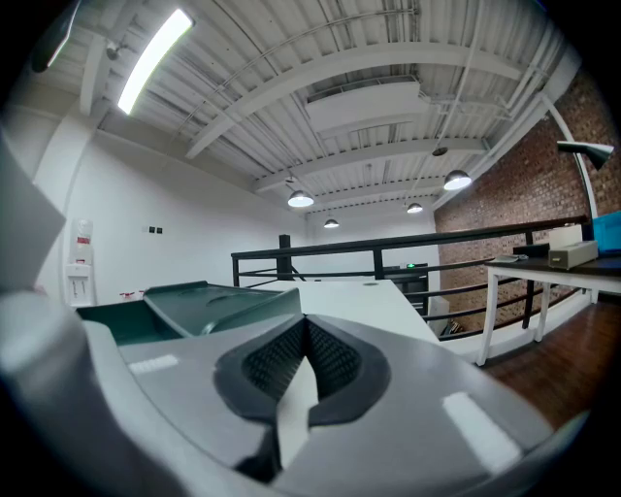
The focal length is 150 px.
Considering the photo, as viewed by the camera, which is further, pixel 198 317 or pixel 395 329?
pixel 395 329

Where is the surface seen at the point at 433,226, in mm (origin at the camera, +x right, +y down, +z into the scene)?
(4087, -623, 4037)

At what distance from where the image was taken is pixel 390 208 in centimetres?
450.4

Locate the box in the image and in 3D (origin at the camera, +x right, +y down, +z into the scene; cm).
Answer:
(195, 304), at (-20.4, 10.5, 21.0)

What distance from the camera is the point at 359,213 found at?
491.4 centimetres

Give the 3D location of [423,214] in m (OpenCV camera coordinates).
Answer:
(3.759, -1.044, 4.128)

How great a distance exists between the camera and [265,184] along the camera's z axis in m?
2.962

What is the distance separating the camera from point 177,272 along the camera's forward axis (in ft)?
4.892

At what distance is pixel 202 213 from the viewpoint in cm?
197.7

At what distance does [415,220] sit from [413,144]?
10.069ft

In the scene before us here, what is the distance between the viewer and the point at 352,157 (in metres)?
2.320

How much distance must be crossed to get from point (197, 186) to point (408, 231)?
559.4 centimetres

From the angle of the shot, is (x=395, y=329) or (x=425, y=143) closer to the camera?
(x=395, y=329)

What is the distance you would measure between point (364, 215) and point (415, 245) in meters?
4.318

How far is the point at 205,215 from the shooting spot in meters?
2.034

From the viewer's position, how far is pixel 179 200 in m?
1.619

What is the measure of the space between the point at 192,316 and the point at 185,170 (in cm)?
258.1

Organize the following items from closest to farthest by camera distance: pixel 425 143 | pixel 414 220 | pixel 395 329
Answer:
pixel 395 329 < pixel 425 143 < pixel 414 220
